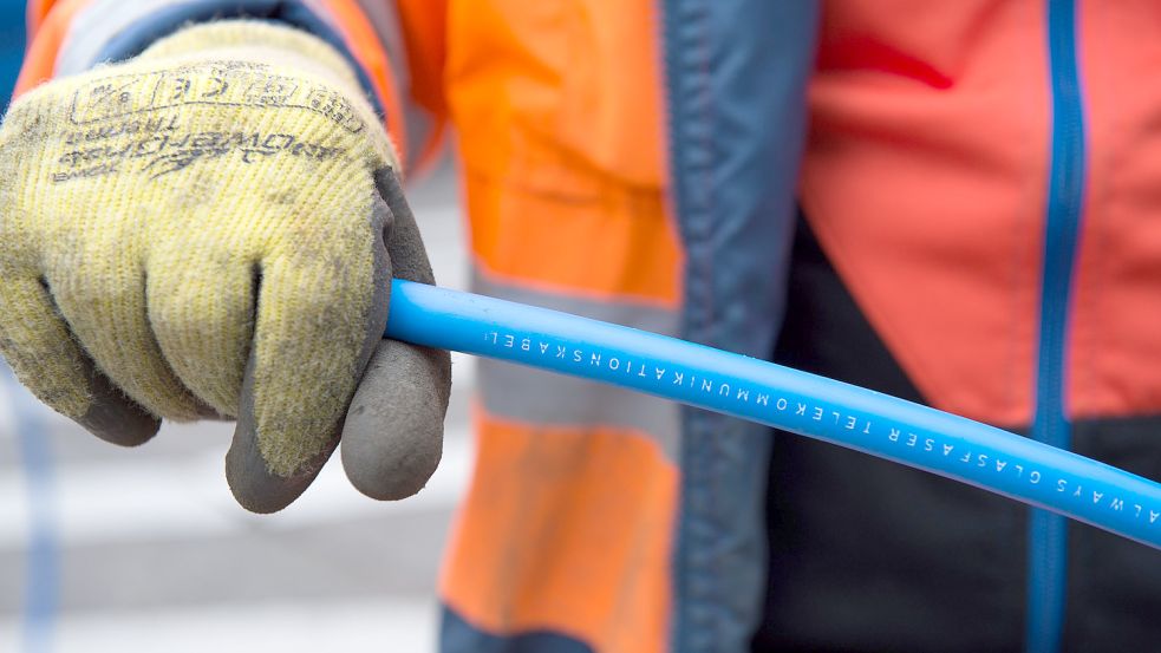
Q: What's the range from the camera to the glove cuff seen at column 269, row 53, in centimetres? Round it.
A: It's about 45 cm away.
